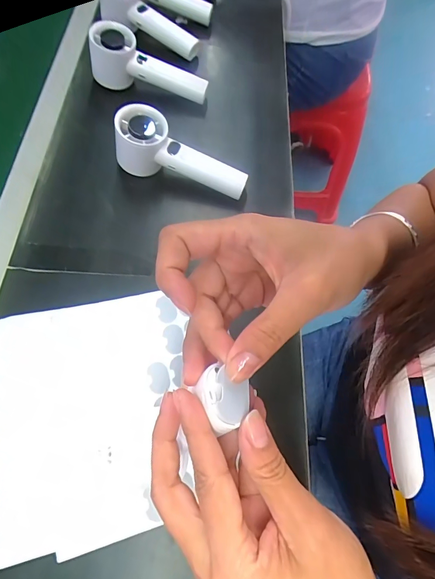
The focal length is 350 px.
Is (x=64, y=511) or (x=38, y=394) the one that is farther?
(x=38, y=394)

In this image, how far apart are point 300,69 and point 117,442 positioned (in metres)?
0.822

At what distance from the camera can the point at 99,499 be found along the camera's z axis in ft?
0.941

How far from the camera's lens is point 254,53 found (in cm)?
62.3

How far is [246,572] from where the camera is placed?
13.9cm

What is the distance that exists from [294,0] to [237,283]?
66.9cm

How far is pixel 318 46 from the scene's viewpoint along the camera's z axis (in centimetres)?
72.1

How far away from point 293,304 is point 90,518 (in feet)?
0.825

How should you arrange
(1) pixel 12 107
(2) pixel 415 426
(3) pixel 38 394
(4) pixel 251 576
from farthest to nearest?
(1) pixel 12 107 → (3) pixel 38 394 → (2) pixel 415 426 → (4) pixel 251 576

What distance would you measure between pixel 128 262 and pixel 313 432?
0.319 metres

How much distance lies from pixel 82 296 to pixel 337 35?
762 mm

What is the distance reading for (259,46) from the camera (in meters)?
0.606

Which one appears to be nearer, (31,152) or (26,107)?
(31,152)

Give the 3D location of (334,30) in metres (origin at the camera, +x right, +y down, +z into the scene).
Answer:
(0.236, -0.522, 0.699)

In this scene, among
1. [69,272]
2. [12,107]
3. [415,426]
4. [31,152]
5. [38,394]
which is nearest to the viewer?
[415,426]

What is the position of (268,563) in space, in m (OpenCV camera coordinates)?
(0.021, 0.113, 0.143)

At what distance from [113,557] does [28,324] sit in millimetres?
209

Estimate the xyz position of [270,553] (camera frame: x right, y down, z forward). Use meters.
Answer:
(0.023, 0.112, 0.147)

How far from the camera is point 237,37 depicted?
601 mm

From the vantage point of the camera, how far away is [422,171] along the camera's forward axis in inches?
66.91

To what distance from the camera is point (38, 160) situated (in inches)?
16.43

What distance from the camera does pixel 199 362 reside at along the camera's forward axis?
185mm

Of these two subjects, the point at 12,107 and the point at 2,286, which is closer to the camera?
the point at 2,286
